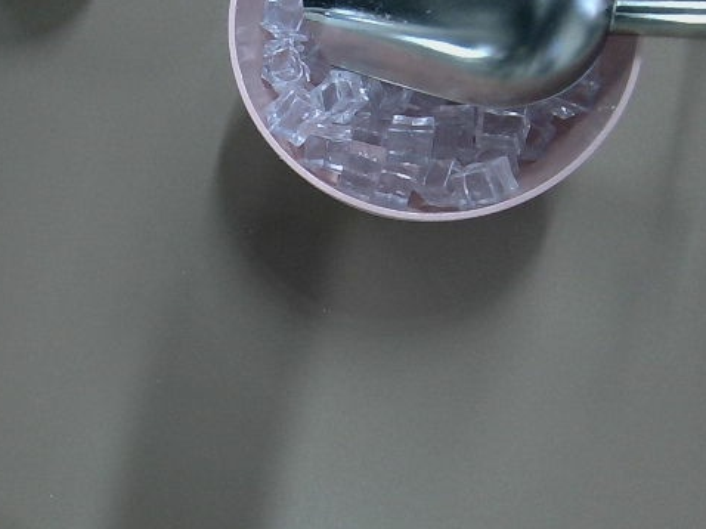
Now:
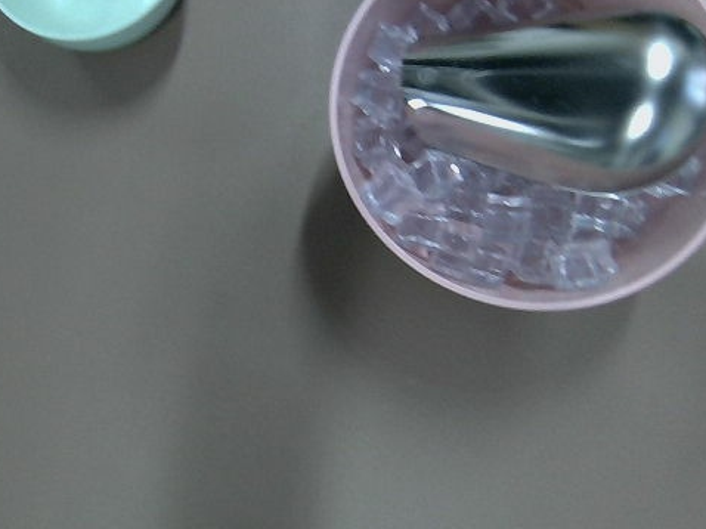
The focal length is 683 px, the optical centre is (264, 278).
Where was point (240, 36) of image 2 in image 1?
out of view
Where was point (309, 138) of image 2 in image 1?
[227, 69]
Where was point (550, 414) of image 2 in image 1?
[462, 342]
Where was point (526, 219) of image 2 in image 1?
[429, 139]
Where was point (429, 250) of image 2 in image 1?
[336, 174]
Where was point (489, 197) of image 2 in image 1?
[394, 117]
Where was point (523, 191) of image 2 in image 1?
[429, 112]
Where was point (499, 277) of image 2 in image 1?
[404, 199]
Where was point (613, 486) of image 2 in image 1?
[524, 413]
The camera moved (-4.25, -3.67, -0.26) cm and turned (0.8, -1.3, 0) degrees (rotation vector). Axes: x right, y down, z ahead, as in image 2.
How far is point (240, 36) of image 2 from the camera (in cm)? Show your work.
Same point in image 1: out of view, so can't triangulate
Depth by eye: about 45.1 cm
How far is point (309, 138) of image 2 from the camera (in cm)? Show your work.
Same point in image 1: (227, 69)
Lens distortion: small
With the camera's turn undone = (227, 69) rotated by (-0.8, 1.3, 0) degrees = (243, 80)
Shift in x = 243 - 309 = -66 px
Pixels from centre = 243 - 264 = -21 px
Depth = (focal length * move right - pixels from centre * move ahead) / shift = (683 * (-4.25) - (-21) * (-0.26)) / (-66) = (-2902.75 - 5.46) / (-66) = -2908.21 / (-66) = 44.1 cm
